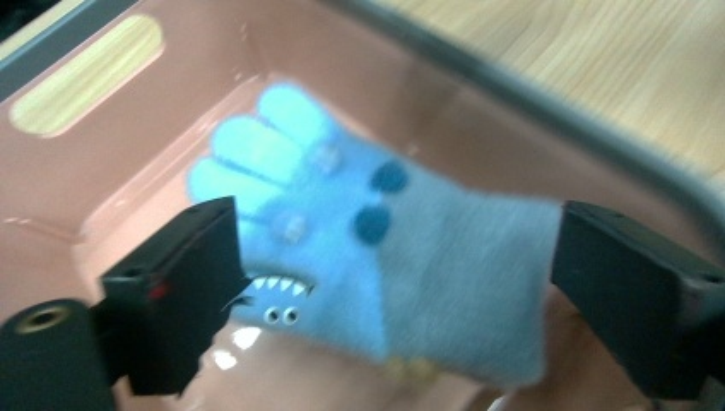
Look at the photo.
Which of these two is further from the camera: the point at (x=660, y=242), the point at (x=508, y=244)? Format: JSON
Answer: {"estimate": "point at (x=508, y=244)"}
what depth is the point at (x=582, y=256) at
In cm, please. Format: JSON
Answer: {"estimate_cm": 8.7}
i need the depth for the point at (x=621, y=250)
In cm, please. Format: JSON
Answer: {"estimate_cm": 7.6}
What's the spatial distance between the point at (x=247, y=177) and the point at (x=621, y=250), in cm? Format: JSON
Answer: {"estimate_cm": 11.7}
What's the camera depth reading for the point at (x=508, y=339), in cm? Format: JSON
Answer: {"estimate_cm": 10.7}
